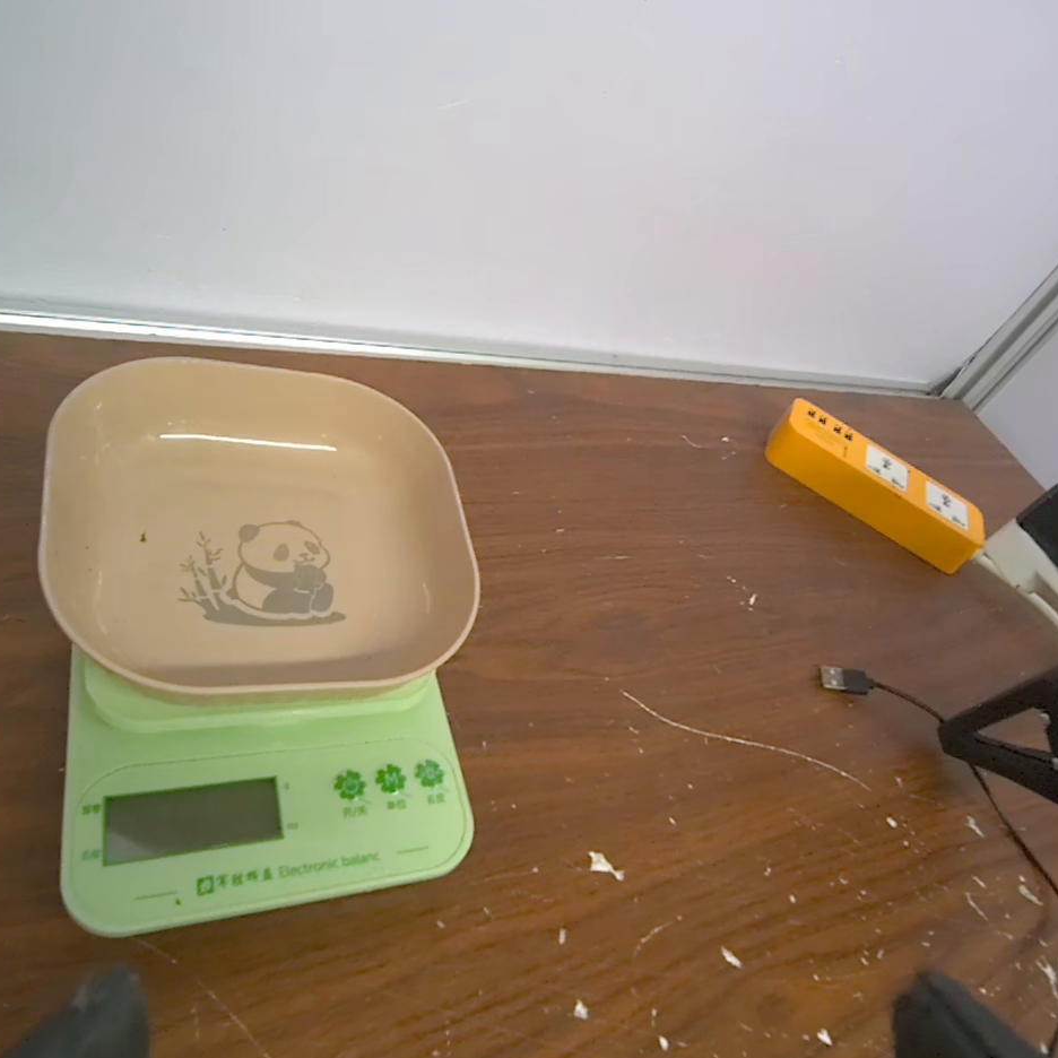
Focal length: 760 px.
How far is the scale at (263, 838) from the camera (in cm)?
24.8
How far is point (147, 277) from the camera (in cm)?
42.2
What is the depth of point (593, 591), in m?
0.412
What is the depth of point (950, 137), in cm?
54.8
